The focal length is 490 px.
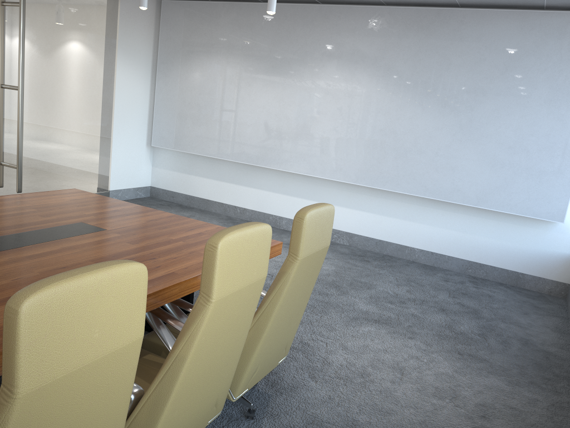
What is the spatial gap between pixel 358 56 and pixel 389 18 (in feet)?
2.08

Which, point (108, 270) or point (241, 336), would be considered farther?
point (241, 336)

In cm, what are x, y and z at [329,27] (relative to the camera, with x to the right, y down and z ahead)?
(64, -268, 710)

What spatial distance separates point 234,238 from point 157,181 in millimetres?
7582

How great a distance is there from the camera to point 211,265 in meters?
1.88

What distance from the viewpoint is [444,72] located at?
6.48 metres

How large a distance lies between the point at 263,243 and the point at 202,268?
354mm

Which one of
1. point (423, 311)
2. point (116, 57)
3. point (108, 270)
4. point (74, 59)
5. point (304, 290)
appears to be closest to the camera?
point (108, 270)

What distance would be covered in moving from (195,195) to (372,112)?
3.56 meters

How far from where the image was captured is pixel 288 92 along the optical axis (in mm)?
7523

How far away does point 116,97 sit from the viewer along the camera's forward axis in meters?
8.09

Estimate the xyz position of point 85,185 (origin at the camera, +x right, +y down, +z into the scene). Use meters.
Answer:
(-3.20, -0.46, 7.91)

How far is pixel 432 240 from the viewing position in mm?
7039

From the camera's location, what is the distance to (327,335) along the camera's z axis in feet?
14.4

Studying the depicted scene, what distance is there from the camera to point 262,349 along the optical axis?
108 inches

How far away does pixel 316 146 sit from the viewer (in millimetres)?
7428

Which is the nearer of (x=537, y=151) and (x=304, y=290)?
(x=304, y=290)

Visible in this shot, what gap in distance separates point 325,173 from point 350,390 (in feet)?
14.1

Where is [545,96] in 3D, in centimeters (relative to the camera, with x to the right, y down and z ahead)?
(316, -143, 600)

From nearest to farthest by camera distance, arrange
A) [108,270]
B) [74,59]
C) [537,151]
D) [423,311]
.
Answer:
[108,270] < [423,311] < [537,151] < [74,59]

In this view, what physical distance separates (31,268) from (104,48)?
597cm

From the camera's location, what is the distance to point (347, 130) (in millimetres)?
7177

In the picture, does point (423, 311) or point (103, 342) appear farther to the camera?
point (423, 311)
